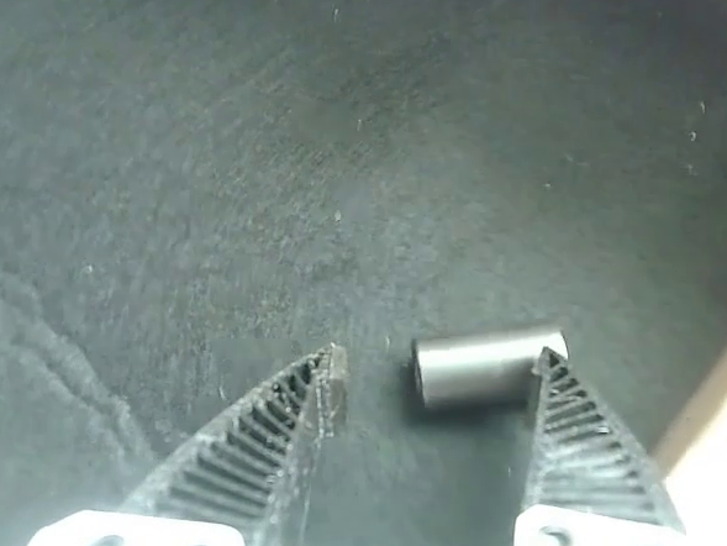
Does the loose sleeve at 489,367 lie beyond 50 millimeters of the camera? (yes/no)
Answer:
Yes.
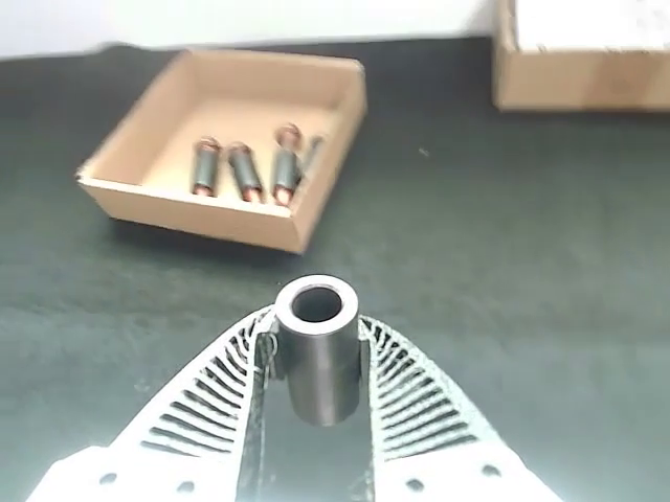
Does the grey sleeve at 317,377 lie beyond 200 millimeters of the camera? (yes/no)
Answer:
No.
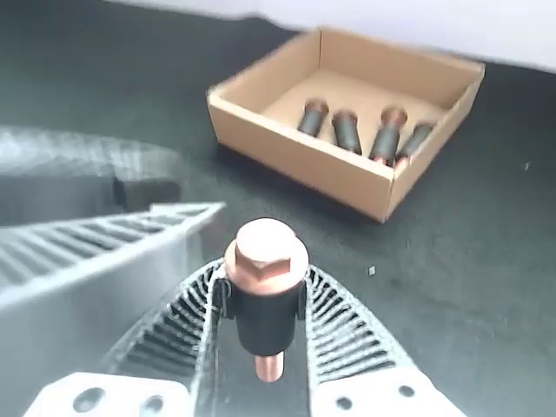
Does the dark sleeve at 262,315 lie beyond 80 millimeters of the camera? (yes/no)
Answer:
Yes.
